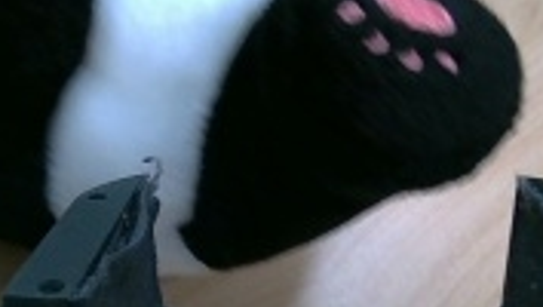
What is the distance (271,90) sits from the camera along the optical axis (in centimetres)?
12.3

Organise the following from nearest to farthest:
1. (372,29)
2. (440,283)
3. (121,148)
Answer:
(372,29)
(121,148)
(440,283)

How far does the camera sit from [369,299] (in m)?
0.210

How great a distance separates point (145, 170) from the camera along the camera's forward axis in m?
0.137

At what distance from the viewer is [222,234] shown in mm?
145

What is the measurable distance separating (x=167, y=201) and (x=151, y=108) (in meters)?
0.020

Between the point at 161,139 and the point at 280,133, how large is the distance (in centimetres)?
2.6

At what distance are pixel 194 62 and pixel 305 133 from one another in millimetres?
27

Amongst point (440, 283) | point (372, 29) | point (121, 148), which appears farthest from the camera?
point (440, 283)

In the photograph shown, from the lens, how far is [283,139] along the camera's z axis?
0.125 meters

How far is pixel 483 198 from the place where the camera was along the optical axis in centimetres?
24.2

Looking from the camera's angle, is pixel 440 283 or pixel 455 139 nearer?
pixel 455 139

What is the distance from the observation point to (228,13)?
132mm

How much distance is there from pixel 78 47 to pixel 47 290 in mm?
69

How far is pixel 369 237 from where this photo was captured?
0.734 feet

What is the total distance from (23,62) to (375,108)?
0.218ft

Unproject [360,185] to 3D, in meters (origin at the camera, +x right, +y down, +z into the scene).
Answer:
(0.016, 0.006, 0.122)

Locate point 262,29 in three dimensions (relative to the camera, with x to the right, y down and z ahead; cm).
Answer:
(-0.2, -2.3, 12.5)

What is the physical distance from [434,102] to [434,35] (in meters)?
0.011

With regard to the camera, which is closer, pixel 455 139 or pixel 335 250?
pixel 455 139

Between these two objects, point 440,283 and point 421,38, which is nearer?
point 421,38

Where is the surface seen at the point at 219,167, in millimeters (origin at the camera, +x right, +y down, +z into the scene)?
(-11, 3, 136)

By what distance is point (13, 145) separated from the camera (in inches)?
5.37
